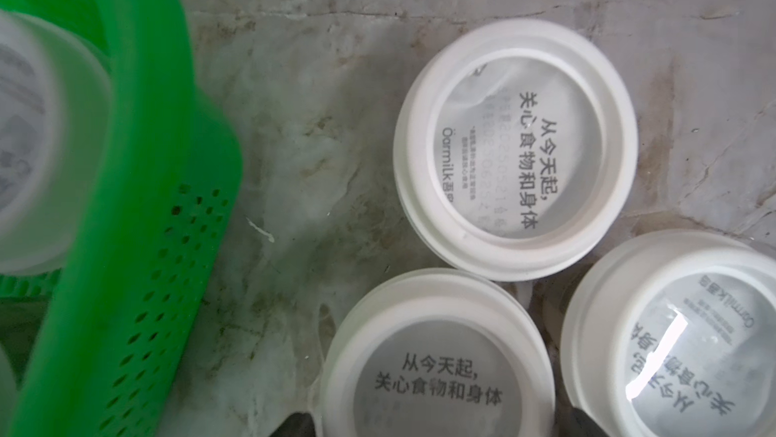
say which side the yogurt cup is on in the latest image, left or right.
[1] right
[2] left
1
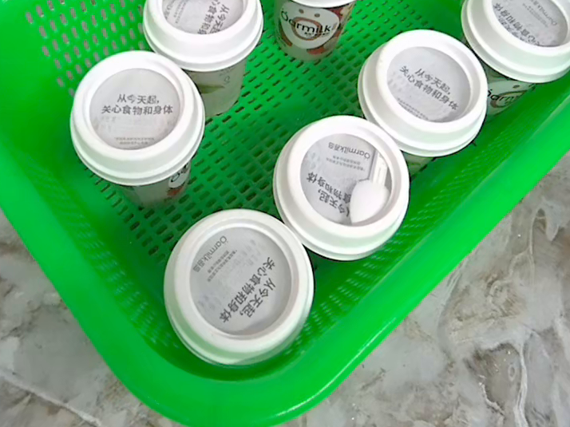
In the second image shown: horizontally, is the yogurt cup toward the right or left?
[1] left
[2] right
1
